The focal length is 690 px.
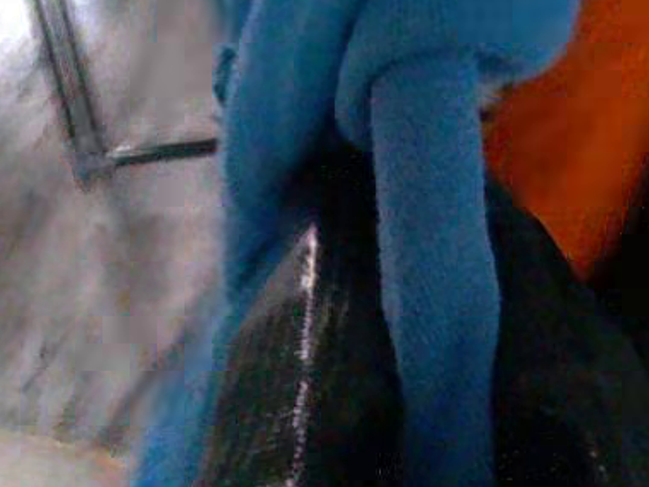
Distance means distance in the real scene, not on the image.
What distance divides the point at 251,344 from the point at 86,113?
0.82 m

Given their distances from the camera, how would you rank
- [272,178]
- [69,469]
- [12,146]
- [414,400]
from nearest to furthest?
[414,400], [272,178], [69,469], [12,146]

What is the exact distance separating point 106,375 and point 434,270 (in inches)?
30.20

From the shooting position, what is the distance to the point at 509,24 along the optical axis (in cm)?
6.4

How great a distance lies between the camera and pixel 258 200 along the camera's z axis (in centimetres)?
9.0

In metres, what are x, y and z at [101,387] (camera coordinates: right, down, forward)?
(-0.237, 0.151, 0.765)

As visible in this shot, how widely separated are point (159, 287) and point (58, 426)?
0.579 feet

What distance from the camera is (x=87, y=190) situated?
893 mm

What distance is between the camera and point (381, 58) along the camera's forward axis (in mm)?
64

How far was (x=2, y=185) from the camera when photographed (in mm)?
899

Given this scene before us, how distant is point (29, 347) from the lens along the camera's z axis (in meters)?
0.79

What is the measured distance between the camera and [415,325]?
59mm

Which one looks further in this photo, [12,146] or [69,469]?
[12,146]

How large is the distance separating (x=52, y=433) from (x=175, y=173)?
1.108ft

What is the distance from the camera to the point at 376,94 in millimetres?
65

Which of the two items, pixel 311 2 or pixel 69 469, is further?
pixel 69 469

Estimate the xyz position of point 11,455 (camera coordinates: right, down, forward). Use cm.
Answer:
(-31.4, 21.1, 73.2)
